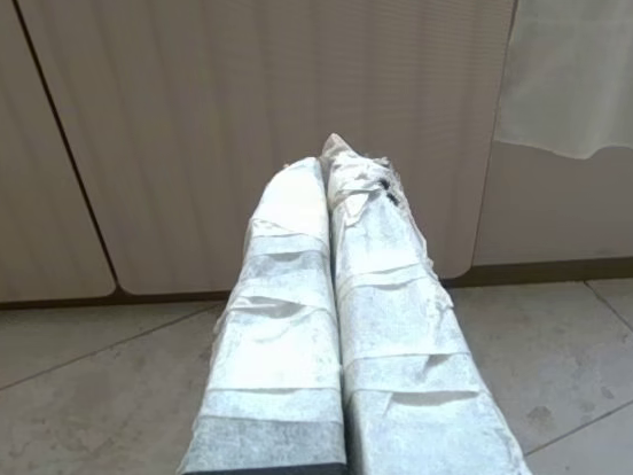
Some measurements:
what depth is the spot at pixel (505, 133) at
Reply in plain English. The spot at pixel (505, 133) sits 72.6 centimeters from the camera.
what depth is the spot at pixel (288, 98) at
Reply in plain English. The spot at pixel (288, 98) sits 67.8 centimeters from the camera.
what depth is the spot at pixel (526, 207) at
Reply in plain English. The spot at pixel (526, 207) sits 80.8 centimeters from the camera.
